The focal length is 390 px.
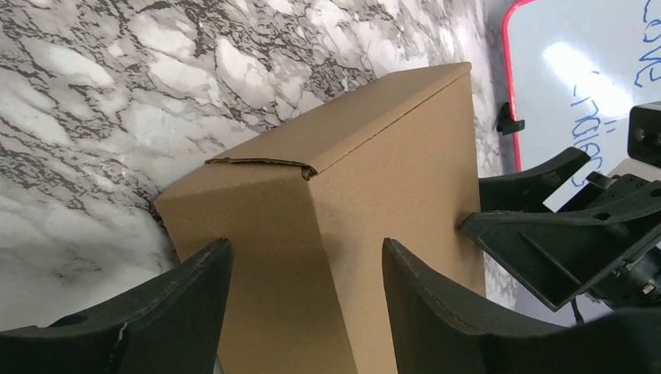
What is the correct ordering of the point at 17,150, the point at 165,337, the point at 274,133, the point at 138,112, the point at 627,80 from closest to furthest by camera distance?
the point at 165,337, the point at 17,150, the point at 138,112, the point at 274,133, the point at 627,80

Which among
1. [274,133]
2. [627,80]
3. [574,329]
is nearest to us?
[574,329]

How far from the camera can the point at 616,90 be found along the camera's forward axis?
0.521 metres

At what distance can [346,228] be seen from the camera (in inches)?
5.93

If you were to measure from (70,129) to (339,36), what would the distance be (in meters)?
0.168

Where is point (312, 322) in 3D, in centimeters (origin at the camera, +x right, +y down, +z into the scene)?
(-0.8, 5.5, 15.6)

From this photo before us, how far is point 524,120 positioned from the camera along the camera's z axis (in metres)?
0.520

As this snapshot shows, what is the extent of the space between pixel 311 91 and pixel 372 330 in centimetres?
13.6

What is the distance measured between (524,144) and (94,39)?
21.47 inches

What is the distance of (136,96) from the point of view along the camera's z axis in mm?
147

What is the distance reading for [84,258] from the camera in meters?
0.135

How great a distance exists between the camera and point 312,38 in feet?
0.741

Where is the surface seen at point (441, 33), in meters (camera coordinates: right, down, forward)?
(0.106, -0.146, 0.375)

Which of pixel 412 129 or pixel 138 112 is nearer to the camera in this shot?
pixel 138 112

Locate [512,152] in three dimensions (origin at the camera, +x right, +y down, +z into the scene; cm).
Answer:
(29.0, -5.4, 62.0)

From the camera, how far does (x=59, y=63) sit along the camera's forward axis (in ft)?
0.415

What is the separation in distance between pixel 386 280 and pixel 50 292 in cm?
11.4

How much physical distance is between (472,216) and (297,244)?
0.151m

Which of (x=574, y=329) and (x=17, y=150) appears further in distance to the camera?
(x=17, y=150)

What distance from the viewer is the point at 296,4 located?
213 mm

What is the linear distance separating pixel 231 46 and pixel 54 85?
0.256ft

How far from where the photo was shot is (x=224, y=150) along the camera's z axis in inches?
7.13
